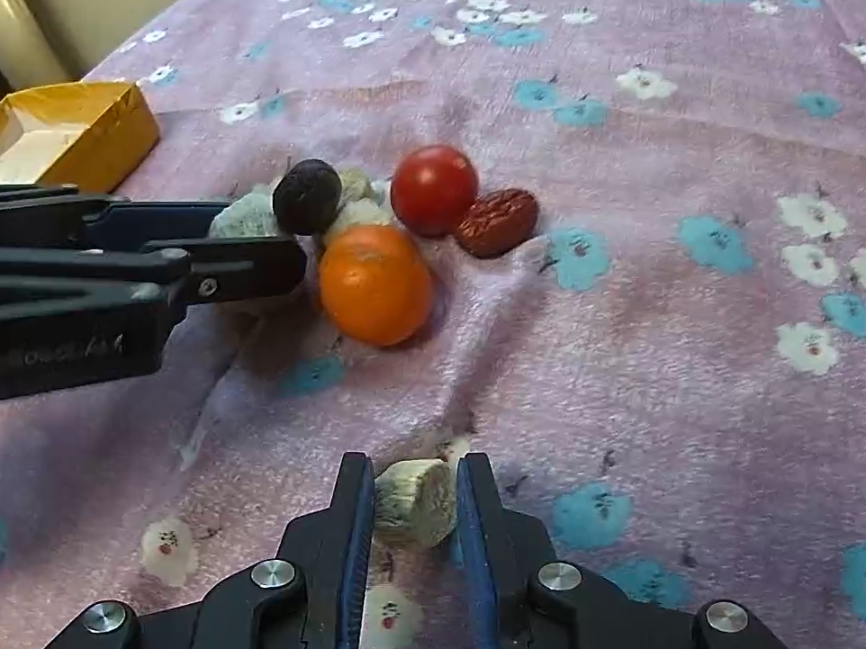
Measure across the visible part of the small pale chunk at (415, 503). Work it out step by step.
Real size: about 2.0 cm
Edge pixels: (415, 459), (415, 544)
Size in pixels = 544 - 459 = 85 px
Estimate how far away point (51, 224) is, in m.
0.15
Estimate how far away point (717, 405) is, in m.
0.13
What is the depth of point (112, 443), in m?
0.17
